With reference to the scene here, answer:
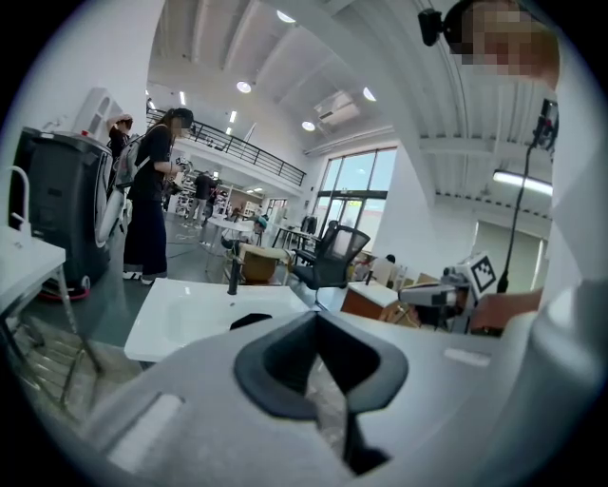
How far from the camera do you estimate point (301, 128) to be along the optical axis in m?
5.571

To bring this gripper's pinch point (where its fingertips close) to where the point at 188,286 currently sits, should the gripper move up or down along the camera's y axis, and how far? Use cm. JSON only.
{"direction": "down", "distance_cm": 15.8}

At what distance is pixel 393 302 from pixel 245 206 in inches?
255.27

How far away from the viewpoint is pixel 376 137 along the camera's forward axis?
13.907 feet

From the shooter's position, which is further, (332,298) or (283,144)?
(283,144)

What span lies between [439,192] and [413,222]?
102.7 cm

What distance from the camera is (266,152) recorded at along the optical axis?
18.022 ft

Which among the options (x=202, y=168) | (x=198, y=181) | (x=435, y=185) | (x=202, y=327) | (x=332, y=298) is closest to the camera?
(x=202, y=327)

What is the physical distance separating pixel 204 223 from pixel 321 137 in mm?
6126

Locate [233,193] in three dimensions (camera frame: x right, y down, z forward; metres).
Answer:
(-3.369, -2.091, 5.660)

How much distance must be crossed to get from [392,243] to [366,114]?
4.462 meters

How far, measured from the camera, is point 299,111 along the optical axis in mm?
4635

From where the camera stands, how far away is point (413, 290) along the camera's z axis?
0.726 ft

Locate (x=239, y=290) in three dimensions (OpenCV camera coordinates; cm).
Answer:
(-37.1, 26.0, 69.0)

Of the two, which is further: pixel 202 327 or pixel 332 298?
pixel 332 298

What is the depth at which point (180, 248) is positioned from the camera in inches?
76.23

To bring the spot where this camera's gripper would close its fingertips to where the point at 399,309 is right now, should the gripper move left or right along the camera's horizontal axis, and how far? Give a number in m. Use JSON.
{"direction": "right", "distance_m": 1.964}

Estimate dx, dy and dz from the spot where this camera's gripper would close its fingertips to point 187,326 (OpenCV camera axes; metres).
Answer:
(-0.519, 0.303, 0.326)

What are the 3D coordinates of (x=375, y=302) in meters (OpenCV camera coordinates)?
(0.592, 0.559, 1.179)

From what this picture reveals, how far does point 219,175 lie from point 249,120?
2616 millimetres

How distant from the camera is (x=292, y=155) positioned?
20.665 feet

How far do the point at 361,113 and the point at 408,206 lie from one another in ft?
11.900

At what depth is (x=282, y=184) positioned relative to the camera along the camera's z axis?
6309 mm

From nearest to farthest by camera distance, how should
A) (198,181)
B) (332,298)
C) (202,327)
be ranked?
1. (202,327)
2. (332,298)
3. (198,181)

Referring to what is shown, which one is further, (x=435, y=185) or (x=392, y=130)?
(x=392, y=130)

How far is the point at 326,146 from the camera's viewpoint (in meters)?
5.594

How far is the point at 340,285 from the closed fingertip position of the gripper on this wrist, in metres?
1.425
